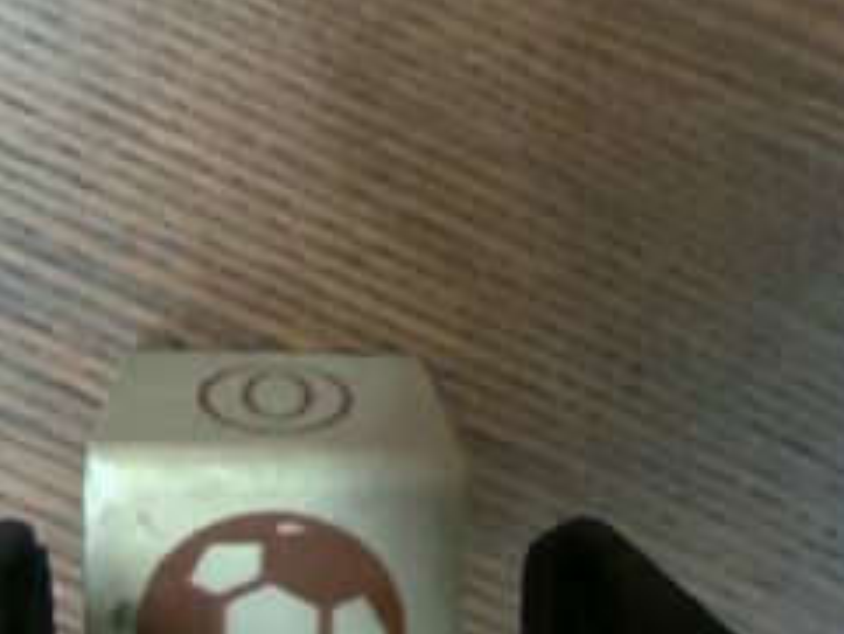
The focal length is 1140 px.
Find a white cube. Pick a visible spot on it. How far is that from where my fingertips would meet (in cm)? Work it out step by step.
Where the fingertips would meet: at (295, 581), depth ≈ 9.5 cm
White cube: at (278, 471), depth ≈ 7.5 cm
Ahead = object depth - fingertip depth = 7.5 - 9.5 = -2.0 cm
Right of the fingertips ≈ -0.1 cm
Down from the fingertips ≈ -1.4 cm
Total distance = √(ahead² + right² + down²) = √((-2.0)² + (-0.1)² + (-1.4)²) = 2.4 cm
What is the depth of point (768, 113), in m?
0.118
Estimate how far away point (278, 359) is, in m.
0.113
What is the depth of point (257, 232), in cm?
11.8
